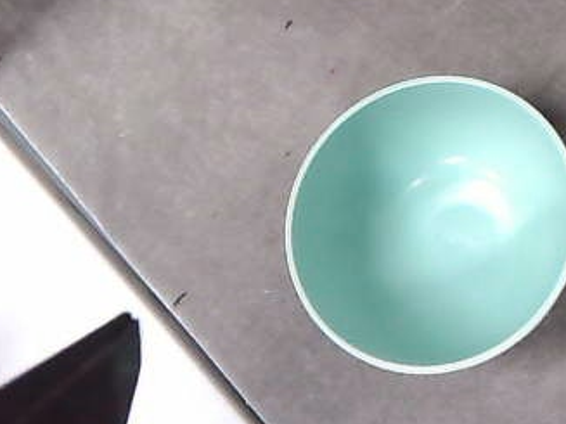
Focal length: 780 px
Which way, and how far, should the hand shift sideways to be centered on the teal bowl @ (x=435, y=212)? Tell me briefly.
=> Probably 3.4 centimeters to the right.
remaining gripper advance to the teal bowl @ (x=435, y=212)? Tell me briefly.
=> Around 22.1 centimeters forward.
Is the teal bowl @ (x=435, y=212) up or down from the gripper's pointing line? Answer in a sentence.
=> Move down.
